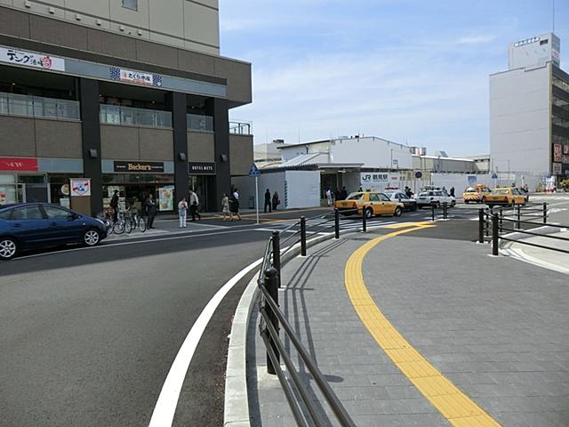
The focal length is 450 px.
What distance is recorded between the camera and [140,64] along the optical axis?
28.0 metres

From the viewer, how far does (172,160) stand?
2969cm

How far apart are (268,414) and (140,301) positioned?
4406 mm

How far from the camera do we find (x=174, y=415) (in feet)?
11.7

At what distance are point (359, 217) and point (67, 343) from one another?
21.2 meters

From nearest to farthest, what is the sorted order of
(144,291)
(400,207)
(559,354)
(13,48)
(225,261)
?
(559,354) < (144,291) < (225,261) < (13,48) < (400,207)

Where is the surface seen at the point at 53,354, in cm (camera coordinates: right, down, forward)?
(-251, 154, 495)

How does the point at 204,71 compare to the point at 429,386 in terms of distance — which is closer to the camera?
the point at 429,386

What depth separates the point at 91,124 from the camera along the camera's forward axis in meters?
25.7

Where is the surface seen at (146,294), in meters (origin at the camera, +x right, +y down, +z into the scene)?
(-2.35, 1.38, 7.72)

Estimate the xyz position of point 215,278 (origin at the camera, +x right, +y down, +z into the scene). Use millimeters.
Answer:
(-1381, 1310, 9109)

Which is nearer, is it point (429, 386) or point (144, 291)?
point (429, 386)

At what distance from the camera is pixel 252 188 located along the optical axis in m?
38.0

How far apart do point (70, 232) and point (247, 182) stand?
24445 millimetres

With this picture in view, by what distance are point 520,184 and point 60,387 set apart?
79.7 m

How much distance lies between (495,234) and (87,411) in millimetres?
9892

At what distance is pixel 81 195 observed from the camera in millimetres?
22703

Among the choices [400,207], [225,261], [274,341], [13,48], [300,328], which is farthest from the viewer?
[400,207]

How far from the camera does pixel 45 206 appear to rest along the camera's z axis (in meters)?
14.2

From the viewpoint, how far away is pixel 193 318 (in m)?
6.31

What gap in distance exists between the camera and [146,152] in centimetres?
2831

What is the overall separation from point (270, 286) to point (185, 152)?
2761 centimetres

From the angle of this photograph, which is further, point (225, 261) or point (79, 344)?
point (225, 261)
